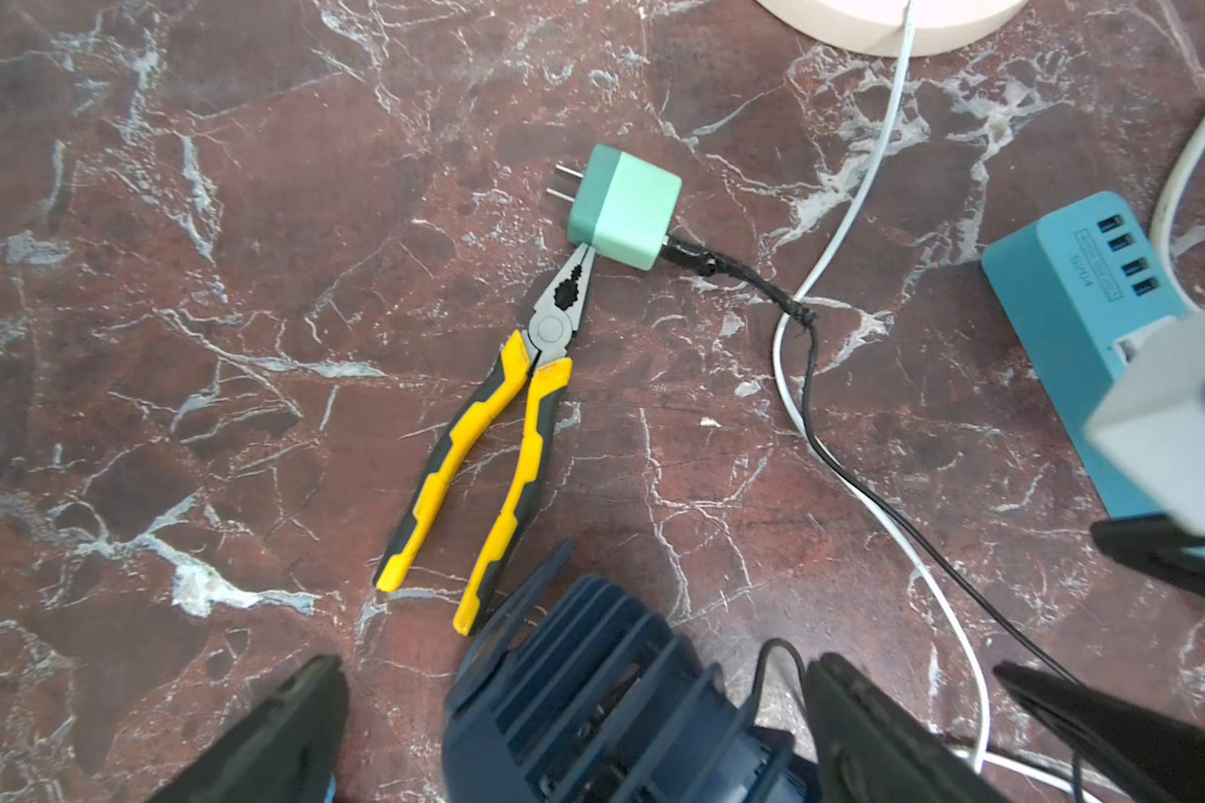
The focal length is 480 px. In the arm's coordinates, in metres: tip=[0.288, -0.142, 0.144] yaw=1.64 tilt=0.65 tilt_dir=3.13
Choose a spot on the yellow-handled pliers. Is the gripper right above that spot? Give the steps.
Yellow-handled pliers: pixel (535, 357)
Where the gripper would land: (557, 572)
Offset right in the picture: about -0.011 m
Offset up in the picture: about 0.092 m
Picture right, in the arm's axes = (cos(yaw), sin(yaw)) = (cos(1.64), sin(1.64)) = (-0.069, 0.998)
Picture up, in the arm's axes = (-sin(yaw), cos(yaw)) = (-0.998, -0.069)
Move = offset right * picture right + offset up * picture up = -0.011 * (-0.069, 0.998) + 0.092 * (-0.998, -0.069) = (-0.091, -0.017) m
Target = tip + move = (0.288, -0.142) + (-0.091, -0.017) = (0.197, -0.159) m
Length of the move = sqrt((-0.091)^2 + (-0.017)^2) = 0.093 m
Lined up (within 0.02 m)? 0.093 >= 0.02, so no
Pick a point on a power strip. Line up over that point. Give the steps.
Power strip: pixel (1086, 292)
Where the gripper would land: (557, 572)
Offset right in the picture: about 0.244 m
Offset up in the picture: about 0.118 m
Picture right, in the arm's axes = (cos(yaw), sin(yaw)) = (cos(1.64), sin(1.64)) = (-0.069, 0.998)
Picture up, in the arm's axes = (-sin(yaw), cos(yaw)) = (-0.998, -0.069)
Move = offset right * picture right + offset up * picture up = 0.244 * (-0.069, 0.998) + 0.118 * (-0.998, -0.069) = (-0.135, 0.235) m
Target = tip + move = (0.288, -0.142) + (-0.135, 0.235) = (0.153, 0.093) m
Length of the move = sqrt((-0.135)^2 + 0.235^2) = 0.271 m
Already lined up (within 0.02 m)? 0.271 >= 0.02, so no
